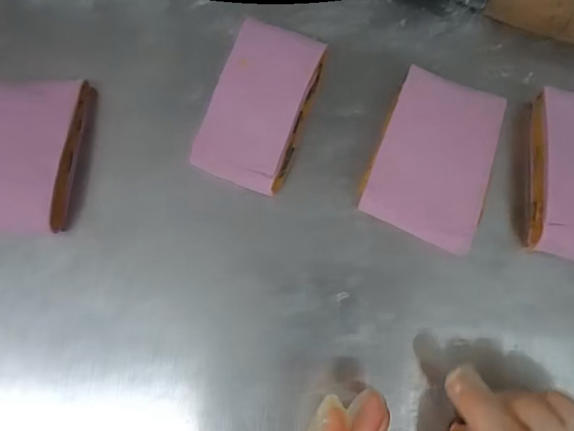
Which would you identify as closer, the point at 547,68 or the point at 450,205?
the point at 450,205

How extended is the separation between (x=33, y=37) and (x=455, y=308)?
0.34 metres

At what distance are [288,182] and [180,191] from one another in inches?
2.70

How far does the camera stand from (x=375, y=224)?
292 mm

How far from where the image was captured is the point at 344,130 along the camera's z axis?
298mm

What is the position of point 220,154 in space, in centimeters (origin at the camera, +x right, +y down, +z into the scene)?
(-4.2, -3.8, 28.7)

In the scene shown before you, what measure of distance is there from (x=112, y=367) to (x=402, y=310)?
18.0 centimetres

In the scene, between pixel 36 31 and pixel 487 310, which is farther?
pixel 36 31

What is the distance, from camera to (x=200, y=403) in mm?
276

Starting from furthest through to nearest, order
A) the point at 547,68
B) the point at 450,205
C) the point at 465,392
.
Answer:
1. the point at 547,68
2. the point at 450,205
3. the point at 465,392

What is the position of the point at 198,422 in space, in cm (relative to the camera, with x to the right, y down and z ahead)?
(-5.3, 12.4, 27.5)

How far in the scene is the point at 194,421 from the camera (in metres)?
0.27

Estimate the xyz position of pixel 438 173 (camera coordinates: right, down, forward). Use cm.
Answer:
(9.1, -2.5, 27.4)

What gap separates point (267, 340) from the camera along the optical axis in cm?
28.6

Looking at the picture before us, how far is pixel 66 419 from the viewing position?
271 mm

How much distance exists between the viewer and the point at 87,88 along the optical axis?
0.30m

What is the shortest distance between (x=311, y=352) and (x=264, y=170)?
0.12 metres

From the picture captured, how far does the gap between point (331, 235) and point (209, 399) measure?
0.12 meters

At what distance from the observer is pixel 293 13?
316mm

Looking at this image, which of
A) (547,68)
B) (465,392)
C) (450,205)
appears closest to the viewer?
(465,392)

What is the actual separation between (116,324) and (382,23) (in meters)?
0.27

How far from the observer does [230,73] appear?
0.29m

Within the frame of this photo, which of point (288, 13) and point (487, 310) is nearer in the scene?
point (487, 310)
